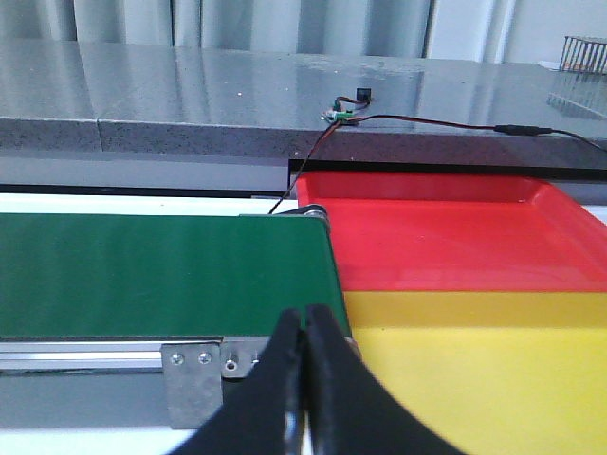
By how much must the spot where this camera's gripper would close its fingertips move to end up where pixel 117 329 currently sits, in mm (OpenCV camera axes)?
(-110, 33, 153)

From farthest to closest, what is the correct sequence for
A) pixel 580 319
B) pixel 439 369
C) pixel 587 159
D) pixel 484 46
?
pixel 484 46 → pixel 587 159 → pixel 580 319 → pixel 439 369

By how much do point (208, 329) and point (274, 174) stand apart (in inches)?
13.45

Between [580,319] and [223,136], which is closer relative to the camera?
[580,319]

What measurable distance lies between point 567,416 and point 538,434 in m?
0.031

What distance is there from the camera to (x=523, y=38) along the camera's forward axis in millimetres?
1125

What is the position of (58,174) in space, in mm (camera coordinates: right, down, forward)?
(-308, -53, 581)

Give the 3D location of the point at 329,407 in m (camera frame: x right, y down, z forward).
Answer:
(0.004, 0.029, 0.072)

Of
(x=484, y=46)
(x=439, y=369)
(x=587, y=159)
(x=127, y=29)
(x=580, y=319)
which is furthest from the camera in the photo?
(x=484, y=46)

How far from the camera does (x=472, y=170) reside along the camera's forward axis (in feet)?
1.963

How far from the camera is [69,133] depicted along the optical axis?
1.777 ft

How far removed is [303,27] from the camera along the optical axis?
107.3 centimetres

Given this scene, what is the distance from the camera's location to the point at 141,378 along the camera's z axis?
0.277 meters

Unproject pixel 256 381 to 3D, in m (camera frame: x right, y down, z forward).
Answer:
(-0.009, 0.028, 0.080)

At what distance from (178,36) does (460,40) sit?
2.150 ft

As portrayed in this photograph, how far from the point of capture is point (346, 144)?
1.838 feet

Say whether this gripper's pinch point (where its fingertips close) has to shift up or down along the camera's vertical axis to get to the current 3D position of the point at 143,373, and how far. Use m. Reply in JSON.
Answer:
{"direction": "down", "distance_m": 0.060}

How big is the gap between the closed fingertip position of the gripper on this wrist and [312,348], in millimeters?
27

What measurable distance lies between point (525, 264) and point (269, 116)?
1.134 feet

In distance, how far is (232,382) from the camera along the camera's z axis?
0.289 m

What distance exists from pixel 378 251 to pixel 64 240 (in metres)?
0.293

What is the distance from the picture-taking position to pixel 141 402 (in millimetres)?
286

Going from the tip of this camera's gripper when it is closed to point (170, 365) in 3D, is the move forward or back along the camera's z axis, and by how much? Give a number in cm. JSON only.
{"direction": "forward", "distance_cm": 15.1}

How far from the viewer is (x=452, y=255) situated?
491 millimetres

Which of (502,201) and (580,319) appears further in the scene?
(502,201)

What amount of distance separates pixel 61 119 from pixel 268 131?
0.776ft
